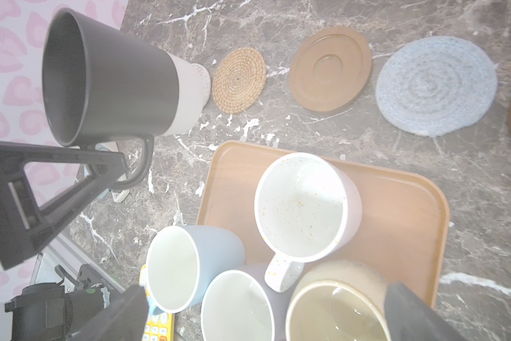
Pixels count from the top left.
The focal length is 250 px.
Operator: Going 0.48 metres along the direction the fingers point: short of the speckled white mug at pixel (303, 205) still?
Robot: no
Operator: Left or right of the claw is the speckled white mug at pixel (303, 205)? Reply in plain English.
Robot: To grasp the speckled white mug at pixel (303, 205), the jaws have to slide right.
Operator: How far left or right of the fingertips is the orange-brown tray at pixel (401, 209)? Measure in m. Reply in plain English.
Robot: To be in line with the orange-brown tray at pixel (401, 209), the fingertips should slide 0.145 metres right.
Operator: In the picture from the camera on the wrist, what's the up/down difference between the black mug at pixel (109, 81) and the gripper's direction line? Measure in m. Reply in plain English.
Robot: Viewed through the wrist-mounted camera, the black mug at pixel (109, 81) is displaced vertically from the gripper's boresight by 0.055 metres up.
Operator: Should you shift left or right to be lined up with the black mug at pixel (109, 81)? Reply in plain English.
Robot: The side of the gripper that the black mug at pixel (109, 81) is on is the left.
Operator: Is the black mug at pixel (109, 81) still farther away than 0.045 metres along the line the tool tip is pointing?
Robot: yes
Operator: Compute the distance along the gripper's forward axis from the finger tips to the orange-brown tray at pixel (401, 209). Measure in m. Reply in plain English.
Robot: The along-axis distance from the fingertips to the orange-brown tray at pixel (401, 209) works out to 0.153 metres.
